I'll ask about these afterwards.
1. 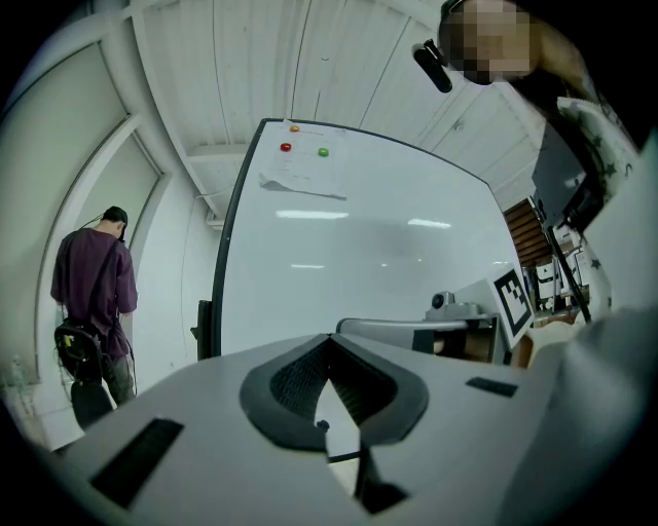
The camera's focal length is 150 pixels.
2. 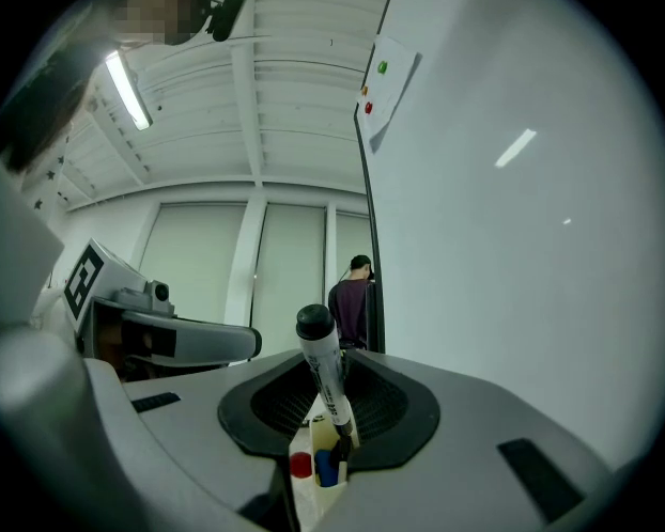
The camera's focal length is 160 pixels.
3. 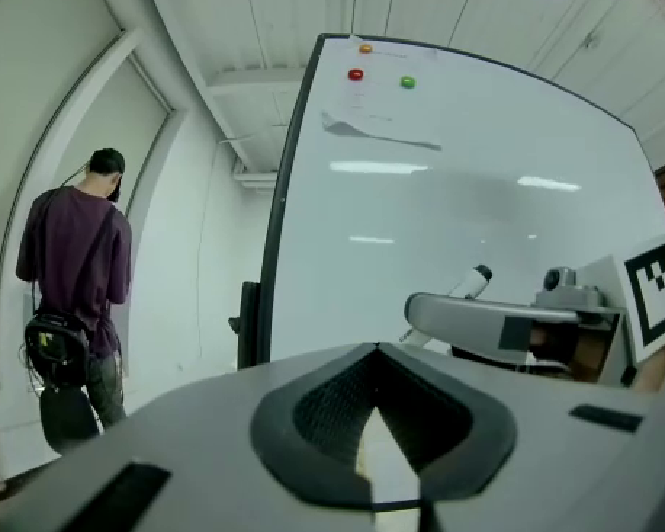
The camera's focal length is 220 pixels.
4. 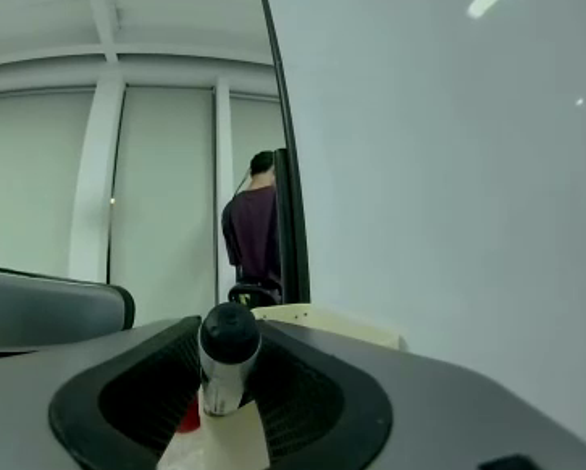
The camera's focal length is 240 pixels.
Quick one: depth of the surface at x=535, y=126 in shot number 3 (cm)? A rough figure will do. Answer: 28 centimeters
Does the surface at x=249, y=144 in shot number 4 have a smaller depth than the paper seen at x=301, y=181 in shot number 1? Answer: nope
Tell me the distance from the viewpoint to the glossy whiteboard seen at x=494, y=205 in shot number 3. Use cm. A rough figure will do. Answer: 27 centimeters
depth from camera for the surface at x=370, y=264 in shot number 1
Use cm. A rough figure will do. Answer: 30 centimeters
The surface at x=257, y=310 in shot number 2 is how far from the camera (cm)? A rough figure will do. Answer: 174 centimeters
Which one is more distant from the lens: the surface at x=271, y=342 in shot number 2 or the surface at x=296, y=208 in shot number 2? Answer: the surface at x=296, y=208 in shot number 2
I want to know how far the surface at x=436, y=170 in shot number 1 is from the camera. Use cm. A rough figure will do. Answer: 47 centimeters
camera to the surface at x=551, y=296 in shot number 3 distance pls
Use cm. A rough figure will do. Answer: 12 centimeters
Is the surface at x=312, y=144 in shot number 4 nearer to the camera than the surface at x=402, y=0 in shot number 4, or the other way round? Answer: the surface at x=402, y=0 in shot number 4
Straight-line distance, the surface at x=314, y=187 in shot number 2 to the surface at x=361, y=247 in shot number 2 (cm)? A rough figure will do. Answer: 101 centimeters
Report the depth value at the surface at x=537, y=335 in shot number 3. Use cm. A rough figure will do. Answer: 9 centimeters
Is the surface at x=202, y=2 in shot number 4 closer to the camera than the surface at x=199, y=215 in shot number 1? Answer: yep
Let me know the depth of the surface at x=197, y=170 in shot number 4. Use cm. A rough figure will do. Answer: 181 centimeters
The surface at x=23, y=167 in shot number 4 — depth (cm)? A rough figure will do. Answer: 113 centimeters
